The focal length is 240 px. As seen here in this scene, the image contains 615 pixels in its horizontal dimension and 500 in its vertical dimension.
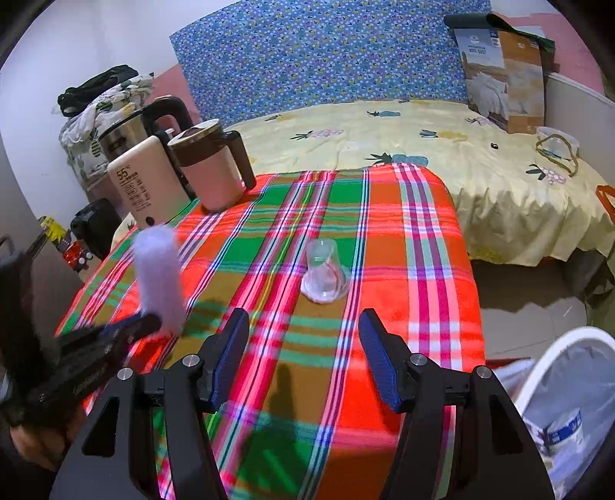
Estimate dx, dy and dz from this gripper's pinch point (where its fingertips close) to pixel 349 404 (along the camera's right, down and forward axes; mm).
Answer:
(31, 61, 2)

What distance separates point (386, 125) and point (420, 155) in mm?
326

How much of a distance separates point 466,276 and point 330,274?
127 mm

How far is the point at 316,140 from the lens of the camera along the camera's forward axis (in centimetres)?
74.5

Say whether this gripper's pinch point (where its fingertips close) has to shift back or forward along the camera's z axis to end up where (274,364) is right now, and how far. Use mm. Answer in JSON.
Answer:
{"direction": "forward", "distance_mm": 35}

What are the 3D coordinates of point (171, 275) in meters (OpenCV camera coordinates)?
(-0.103, 0.016, 0.170)

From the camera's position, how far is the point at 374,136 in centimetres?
68.6

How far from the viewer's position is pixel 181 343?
0.194 metres

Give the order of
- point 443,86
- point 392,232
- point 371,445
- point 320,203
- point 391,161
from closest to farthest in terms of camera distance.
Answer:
point 371,445 < point 392,232 < point 320,203 < point 391,161 < point 443,86

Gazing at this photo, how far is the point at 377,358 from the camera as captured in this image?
0.087 m

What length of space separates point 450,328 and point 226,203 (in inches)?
13.42

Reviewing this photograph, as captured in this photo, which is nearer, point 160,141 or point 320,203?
point 320,203

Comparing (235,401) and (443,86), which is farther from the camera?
(443,86)

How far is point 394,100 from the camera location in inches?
40.44

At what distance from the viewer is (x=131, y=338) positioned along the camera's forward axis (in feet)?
0.477

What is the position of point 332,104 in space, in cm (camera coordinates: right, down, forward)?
(17.8, -82.7, 109.9)

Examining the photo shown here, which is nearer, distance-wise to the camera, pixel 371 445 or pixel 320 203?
pixel 371 445

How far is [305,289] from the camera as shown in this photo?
0.681 ft

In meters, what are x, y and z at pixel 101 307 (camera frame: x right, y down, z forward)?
(-0.303, 0.078, 0.259)

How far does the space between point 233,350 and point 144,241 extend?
0.121 m

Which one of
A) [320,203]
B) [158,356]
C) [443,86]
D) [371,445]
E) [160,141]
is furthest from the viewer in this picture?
[443,86]

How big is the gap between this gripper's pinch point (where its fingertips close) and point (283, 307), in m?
0.073

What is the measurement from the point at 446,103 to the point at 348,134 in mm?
772

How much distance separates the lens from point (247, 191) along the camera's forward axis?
0.385 m

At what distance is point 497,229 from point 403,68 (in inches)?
41.98

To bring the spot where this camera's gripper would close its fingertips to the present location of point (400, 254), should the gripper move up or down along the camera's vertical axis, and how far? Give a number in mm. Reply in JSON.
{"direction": "up", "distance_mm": 38}

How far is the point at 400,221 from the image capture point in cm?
24.5
